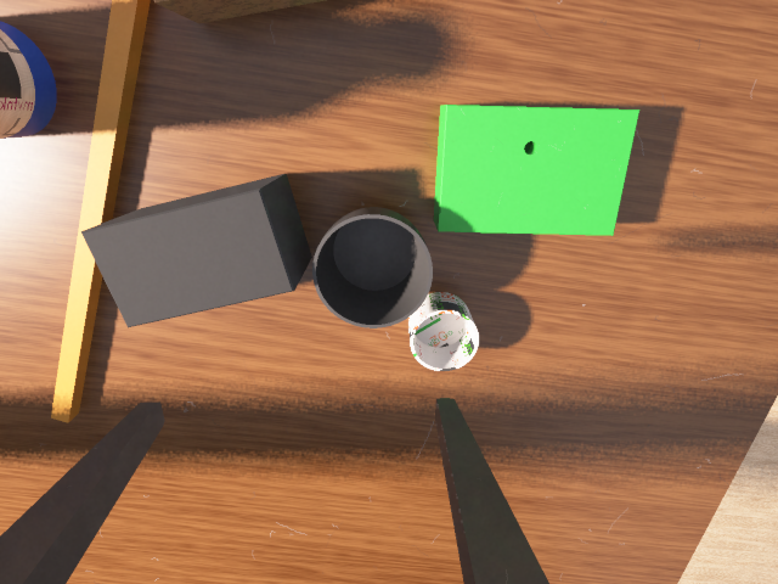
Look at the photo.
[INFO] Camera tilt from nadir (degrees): 22
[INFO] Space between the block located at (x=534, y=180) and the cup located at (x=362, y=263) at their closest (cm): 0.8
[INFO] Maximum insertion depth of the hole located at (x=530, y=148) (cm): 1.1
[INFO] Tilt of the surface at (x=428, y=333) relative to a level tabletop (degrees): 0
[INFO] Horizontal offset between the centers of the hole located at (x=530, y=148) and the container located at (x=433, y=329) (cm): 10.6
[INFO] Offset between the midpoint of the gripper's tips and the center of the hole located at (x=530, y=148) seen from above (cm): 10.4
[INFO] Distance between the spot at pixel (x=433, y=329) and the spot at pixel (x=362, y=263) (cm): 6.0
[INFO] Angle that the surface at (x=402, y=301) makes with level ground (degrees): 85
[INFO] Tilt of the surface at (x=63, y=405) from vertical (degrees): 89
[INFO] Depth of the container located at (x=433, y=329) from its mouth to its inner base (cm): 2.4
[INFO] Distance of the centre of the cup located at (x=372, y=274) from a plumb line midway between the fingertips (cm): 1.5
